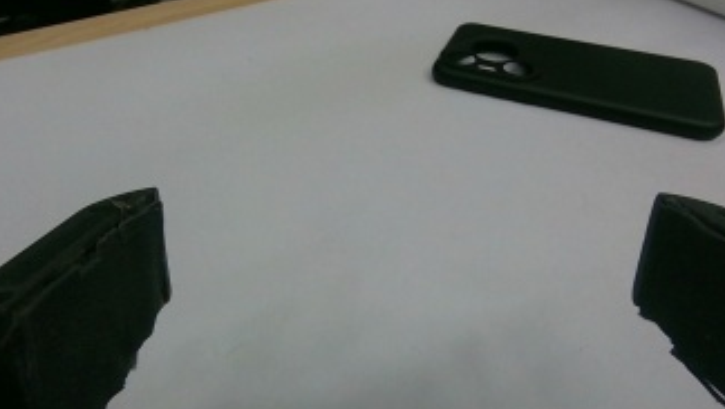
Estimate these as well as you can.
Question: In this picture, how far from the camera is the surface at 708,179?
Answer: 242 mm.

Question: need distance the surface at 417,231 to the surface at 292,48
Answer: 190 mm.

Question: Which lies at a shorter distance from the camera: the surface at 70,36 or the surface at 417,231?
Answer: The surface at 417,231.

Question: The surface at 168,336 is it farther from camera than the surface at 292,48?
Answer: No.

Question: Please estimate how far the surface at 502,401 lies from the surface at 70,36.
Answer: 423 mm.

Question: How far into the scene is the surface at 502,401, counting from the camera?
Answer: 166 mm.

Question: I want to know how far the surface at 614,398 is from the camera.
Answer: 166 mm.

